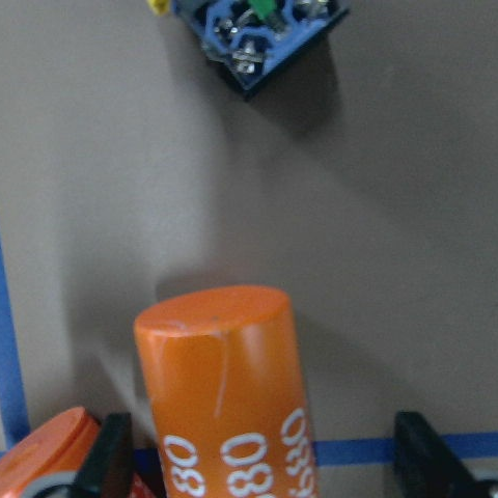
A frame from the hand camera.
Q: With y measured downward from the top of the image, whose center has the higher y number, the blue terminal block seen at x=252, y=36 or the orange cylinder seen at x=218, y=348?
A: The orange cylinder
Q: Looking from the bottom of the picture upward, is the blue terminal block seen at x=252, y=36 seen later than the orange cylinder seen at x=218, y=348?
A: Yes
